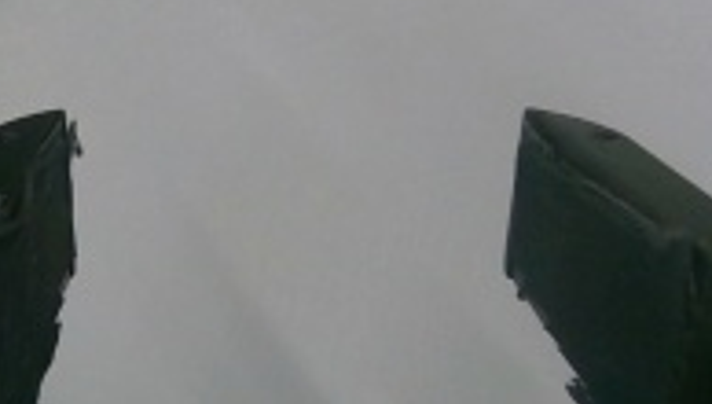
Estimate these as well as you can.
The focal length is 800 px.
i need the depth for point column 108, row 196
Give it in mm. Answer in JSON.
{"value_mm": 201}
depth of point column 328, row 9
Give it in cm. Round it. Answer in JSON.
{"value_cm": 23}
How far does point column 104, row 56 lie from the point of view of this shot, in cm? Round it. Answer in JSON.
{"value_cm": 22}
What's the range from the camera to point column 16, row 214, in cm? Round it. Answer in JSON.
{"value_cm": 7}
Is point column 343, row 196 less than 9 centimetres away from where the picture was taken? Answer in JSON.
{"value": false}
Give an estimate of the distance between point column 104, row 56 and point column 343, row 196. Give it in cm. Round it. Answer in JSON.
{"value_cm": 8}
